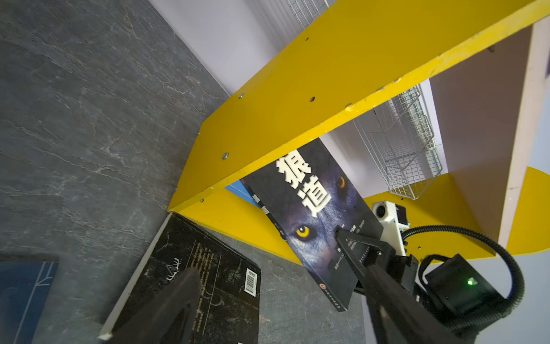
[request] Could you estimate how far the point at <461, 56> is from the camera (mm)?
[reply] The depth is 115 mm.
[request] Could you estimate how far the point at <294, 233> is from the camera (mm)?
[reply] The depth is 242 mm.
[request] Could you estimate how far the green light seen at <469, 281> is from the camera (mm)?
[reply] The depth is 254 mm.
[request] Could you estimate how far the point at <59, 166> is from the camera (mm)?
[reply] The depth is 230 mm.
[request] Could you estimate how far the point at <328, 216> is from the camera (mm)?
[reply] The depth is 270 mm.
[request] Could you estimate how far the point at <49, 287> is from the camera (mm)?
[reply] The depth is 193 mm.
